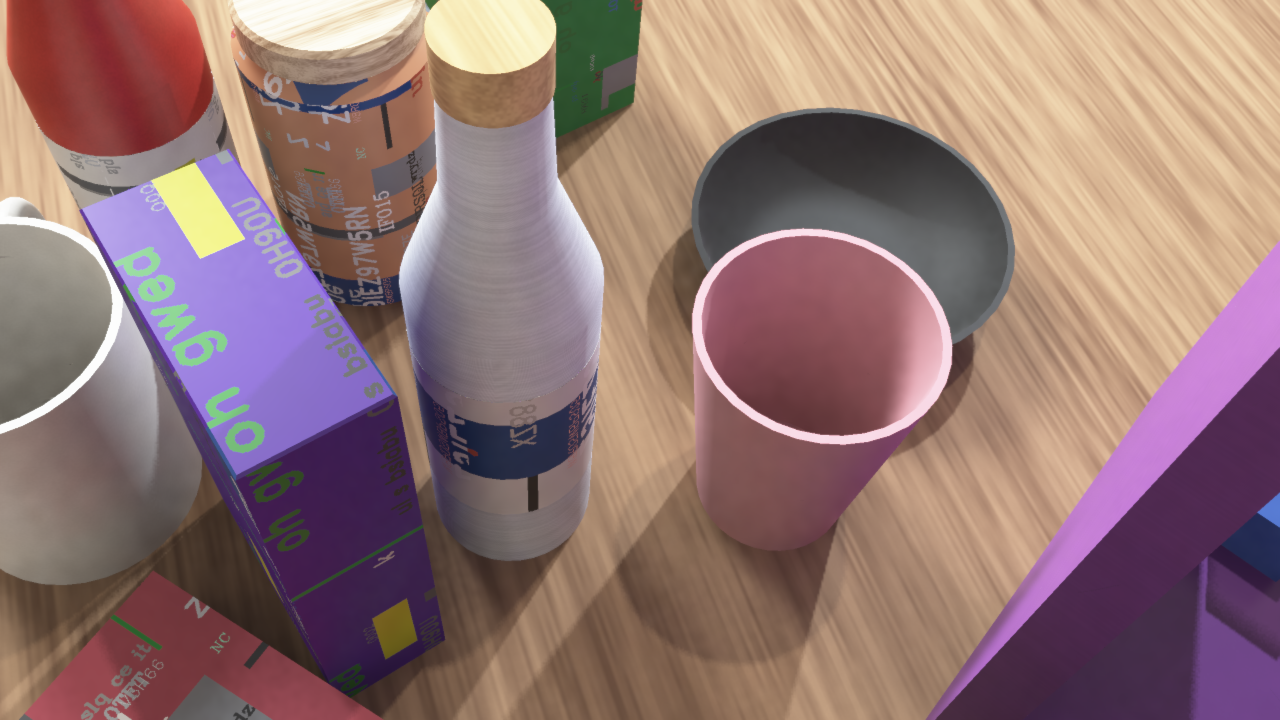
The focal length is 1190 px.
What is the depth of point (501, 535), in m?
0.429
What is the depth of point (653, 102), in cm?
58.6
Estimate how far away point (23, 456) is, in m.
0.359
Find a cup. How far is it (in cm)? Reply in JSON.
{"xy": [809, 370], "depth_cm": 45.8}
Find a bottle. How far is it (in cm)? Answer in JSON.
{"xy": [502, 290], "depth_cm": 31.9}
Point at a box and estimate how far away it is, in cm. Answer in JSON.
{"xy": [280, 412], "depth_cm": 28.3}
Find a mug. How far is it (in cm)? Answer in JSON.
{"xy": [95, 437], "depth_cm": 37.5}
